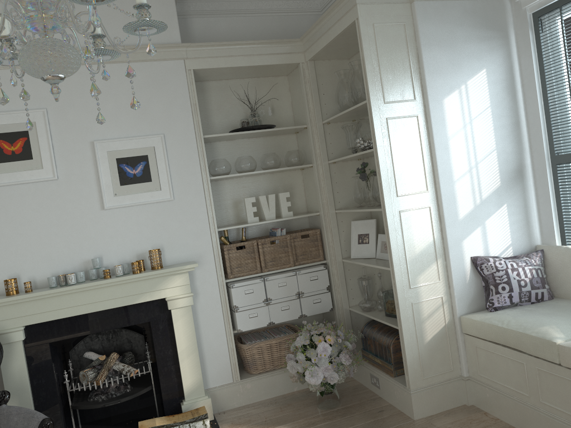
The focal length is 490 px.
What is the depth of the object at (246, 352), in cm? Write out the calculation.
Edge pixels: (244, 332), (257, 373)
Actual span ≈ 35.1 cm
Span in pixels = √((257 − 244)² + (373 − 332)²) = 43 px
Depth = focal length × actual span / span in pixels = 490 × 35.1 / 43 = 400.0 cm
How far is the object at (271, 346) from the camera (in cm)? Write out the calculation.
Edge pixels: (269, 327), (269, 370)
Actual span ≈ 35.5 cm
Span in pixels = 370 − 327 = 43 px
Depth = focal length × actual span / span in pixels = 490 × 35.5 / 43 = 404.5 cm
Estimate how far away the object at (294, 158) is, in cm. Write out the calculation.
Edge pixels: (284, 159), (304, 159)
Actual span ≈ 17.0 cm
Span in pixels = 304 − 284 = 20 px
Depth = focal length × actual span / span in pixels = 490 × 17.0 / 20 = 416.5 cm
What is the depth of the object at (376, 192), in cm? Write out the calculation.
Edge pixels: (372, 176), (376, 205)
Actual span ≈ 22.4 cm
Span in pixels = √((376 − 372)² + (205 − 176)²) = 29 px
Depth = focal length × actual span / span in pixels = 490 × 22.4 / 29 = 378.5 cm
